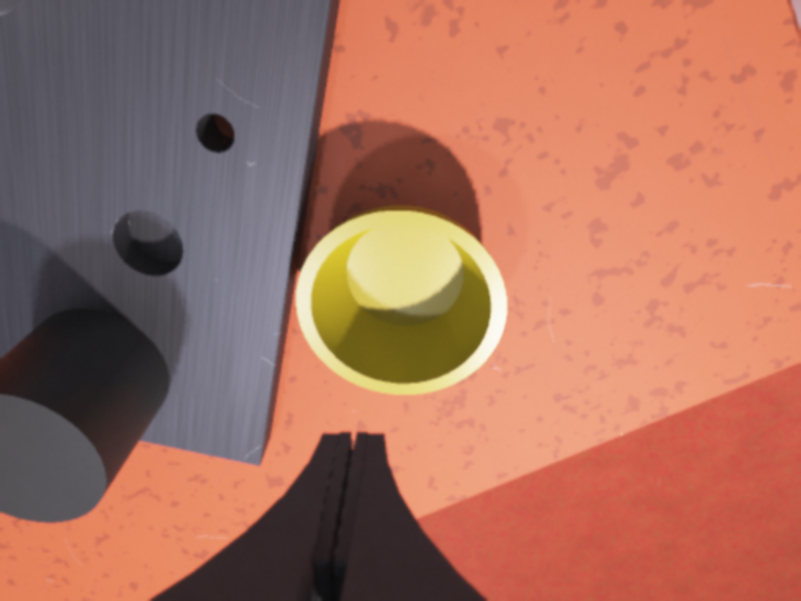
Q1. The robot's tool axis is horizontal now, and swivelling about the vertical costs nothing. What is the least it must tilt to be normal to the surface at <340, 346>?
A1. 13°

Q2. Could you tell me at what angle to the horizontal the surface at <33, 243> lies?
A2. 0°

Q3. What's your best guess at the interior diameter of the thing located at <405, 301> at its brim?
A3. 6cm

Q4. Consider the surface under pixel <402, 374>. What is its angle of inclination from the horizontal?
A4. 79°

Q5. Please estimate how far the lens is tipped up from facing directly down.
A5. 29°

